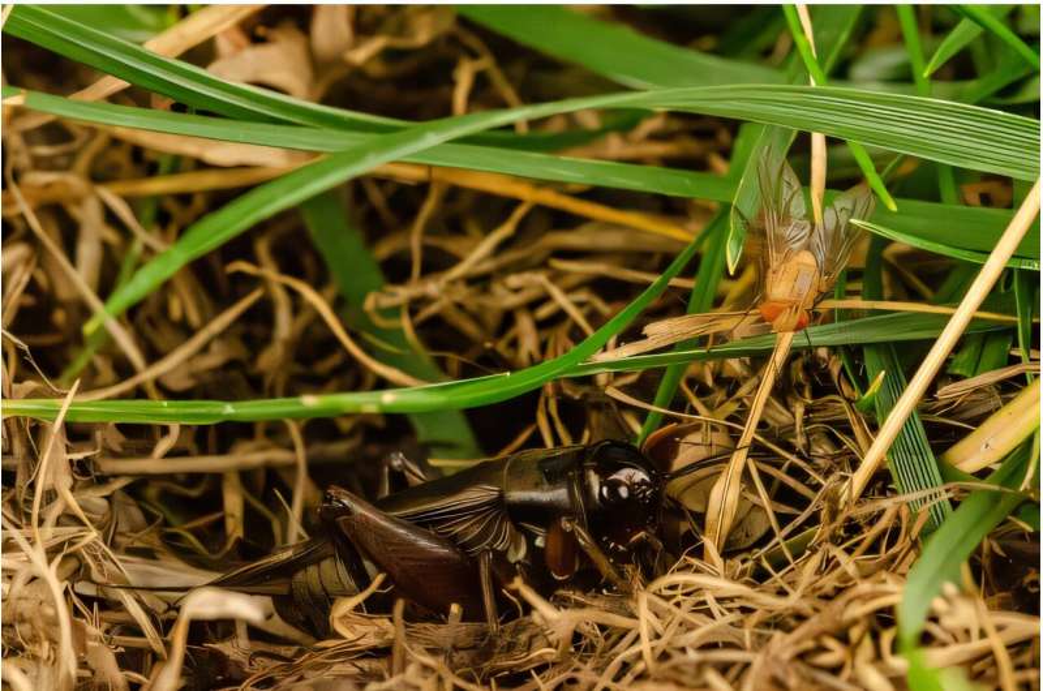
At full length, the black insect @ [470, 535] measures close to 2.2 cm.
The true width of the black insect @ [470, 535] is 0.8 cm.
